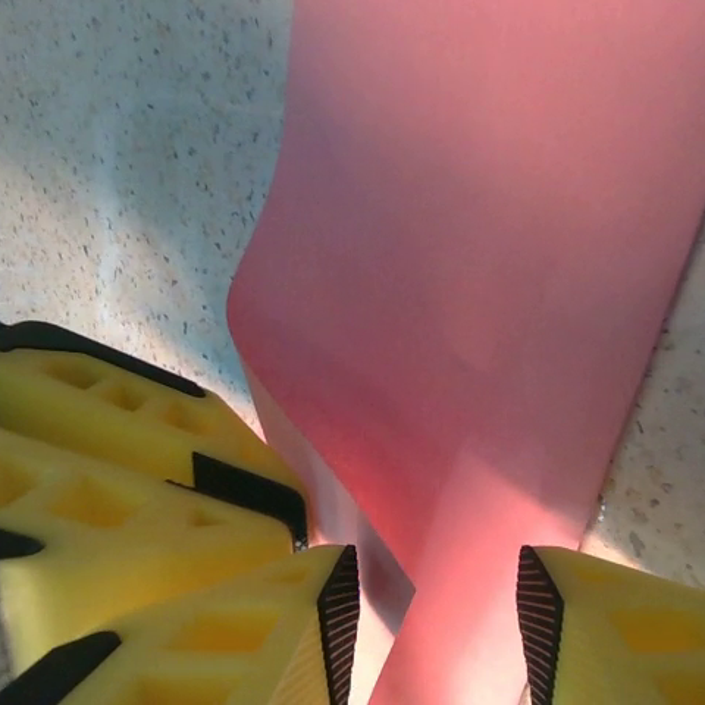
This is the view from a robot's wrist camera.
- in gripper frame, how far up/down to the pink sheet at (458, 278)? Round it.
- 4 centimetres up.
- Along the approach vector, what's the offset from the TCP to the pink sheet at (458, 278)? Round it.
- Approximately 4 centimetres.
